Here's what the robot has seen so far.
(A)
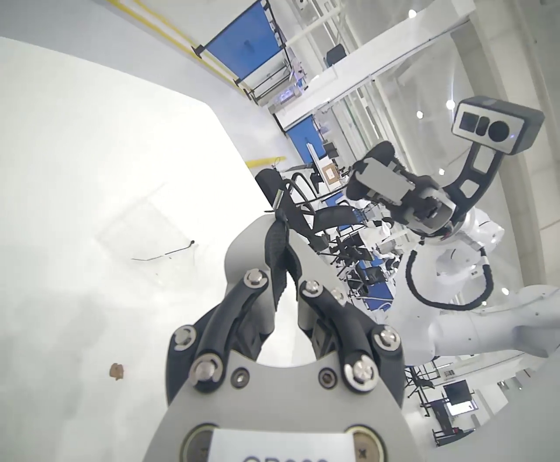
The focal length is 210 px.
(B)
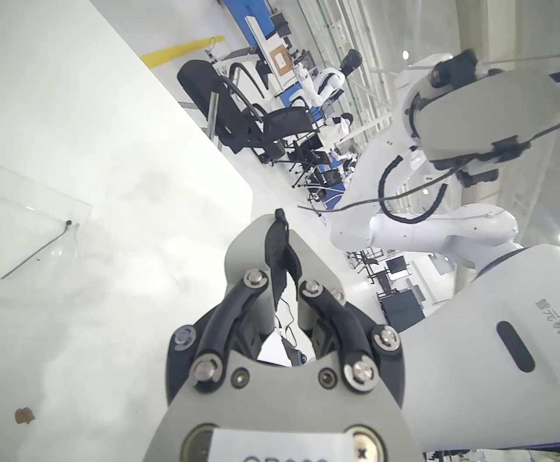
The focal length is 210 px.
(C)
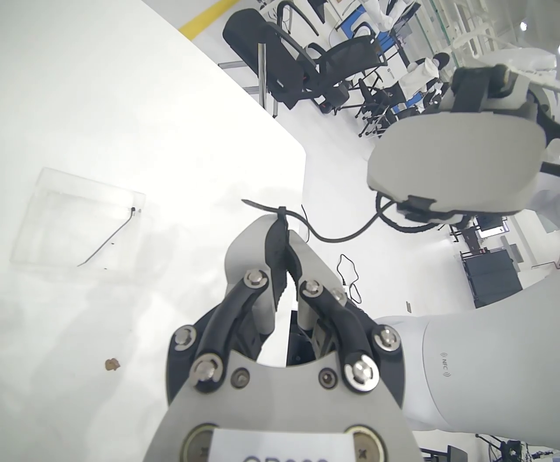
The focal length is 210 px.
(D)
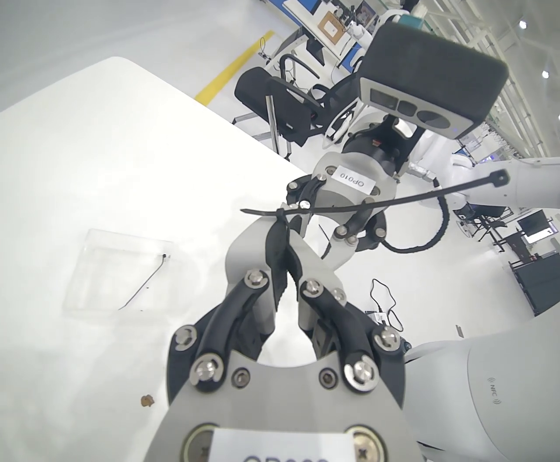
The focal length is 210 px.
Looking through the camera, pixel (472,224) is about 422 centimetres away.
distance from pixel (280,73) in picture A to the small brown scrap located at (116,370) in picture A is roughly 496 centimetres
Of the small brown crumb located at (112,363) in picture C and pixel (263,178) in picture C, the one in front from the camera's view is the small brown crumb located at (112,363) in picture C.
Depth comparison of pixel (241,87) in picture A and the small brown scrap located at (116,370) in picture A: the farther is pixel (241,87) in picture A.
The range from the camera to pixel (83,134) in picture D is 31 centimetres.
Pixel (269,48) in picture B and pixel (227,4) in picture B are 352 centimetres apart.
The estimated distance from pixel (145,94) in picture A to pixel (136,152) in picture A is 15 centimetres.
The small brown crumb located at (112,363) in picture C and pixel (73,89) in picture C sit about 33 centimetres from each other.
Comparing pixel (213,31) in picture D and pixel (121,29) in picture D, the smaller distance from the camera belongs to pixel (121,29) in picture D.
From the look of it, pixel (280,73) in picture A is 396 centimetres from the camera.
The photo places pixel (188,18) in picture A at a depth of 221 centimetres.
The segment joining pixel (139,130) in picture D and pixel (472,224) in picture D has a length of 571 centimetres.
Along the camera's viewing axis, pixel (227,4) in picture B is 389 centimetres out.
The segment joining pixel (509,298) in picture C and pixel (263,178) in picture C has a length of 50 centimetres.
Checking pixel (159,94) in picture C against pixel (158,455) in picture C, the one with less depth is pixel (158,455) in picture C.
